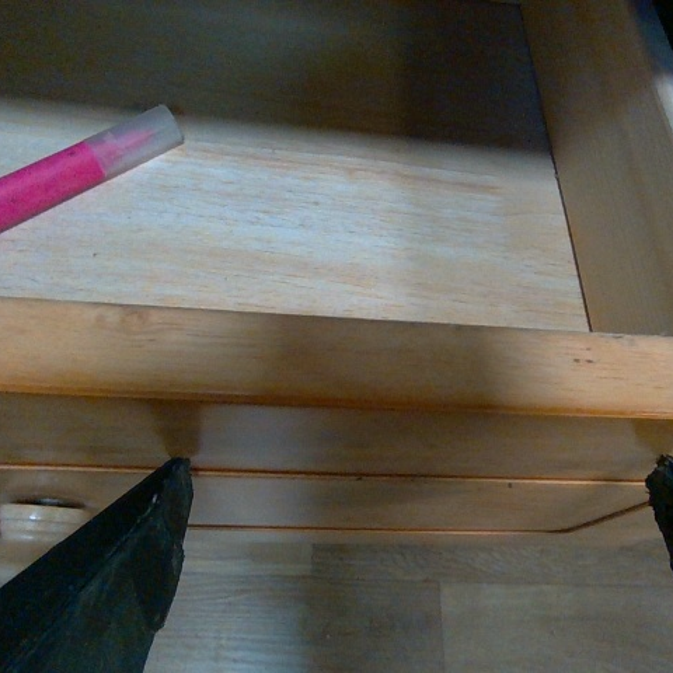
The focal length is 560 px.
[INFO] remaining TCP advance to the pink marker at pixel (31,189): 12.3 centimetres
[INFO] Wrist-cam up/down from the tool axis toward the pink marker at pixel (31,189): up
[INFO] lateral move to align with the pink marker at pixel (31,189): 12.9 centimetres to the left
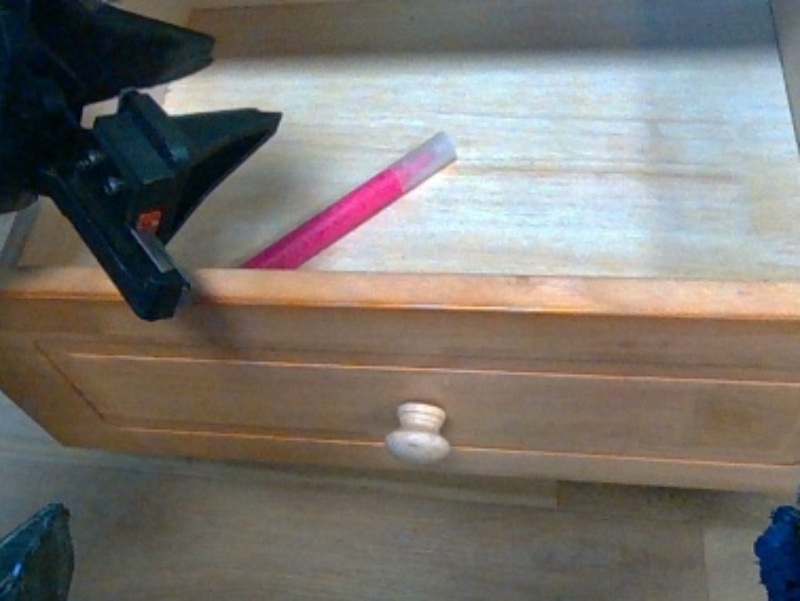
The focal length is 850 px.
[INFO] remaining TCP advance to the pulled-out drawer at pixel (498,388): 17.4 centimetres
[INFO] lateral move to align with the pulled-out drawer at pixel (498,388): 5.1 centimetres to the right
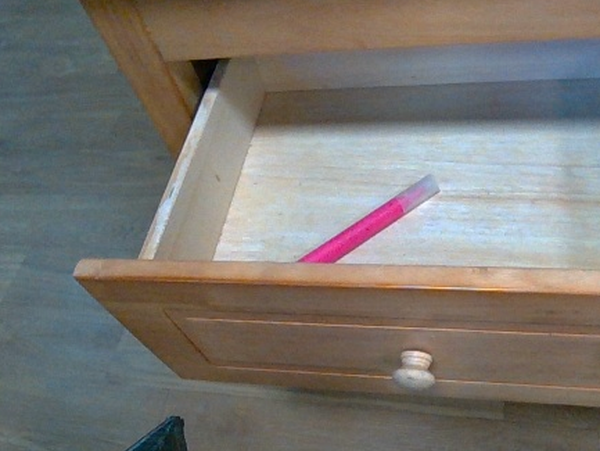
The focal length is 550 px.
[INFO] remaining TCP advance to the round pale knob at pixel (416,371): 17.2 centimetres
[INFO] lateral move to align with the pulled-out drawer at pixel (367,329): 0.1 centimetres to the left
